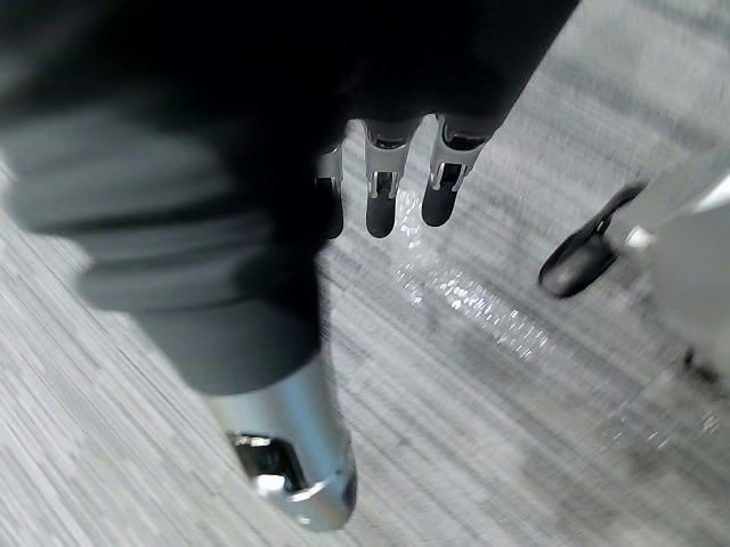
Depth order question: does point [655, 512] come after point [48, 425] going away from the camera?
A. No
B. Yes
A.
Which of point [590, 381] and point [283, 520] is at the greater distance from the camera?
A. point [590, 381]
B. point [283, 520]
B.
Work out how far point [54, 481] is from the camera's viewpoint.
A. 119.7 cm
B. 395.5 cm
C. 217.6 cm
A.
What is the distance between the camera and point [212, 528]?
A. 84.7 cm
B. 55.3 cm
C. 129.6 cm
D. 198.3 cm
A.
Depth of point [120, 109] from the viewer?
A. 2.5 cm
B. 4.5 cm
B.
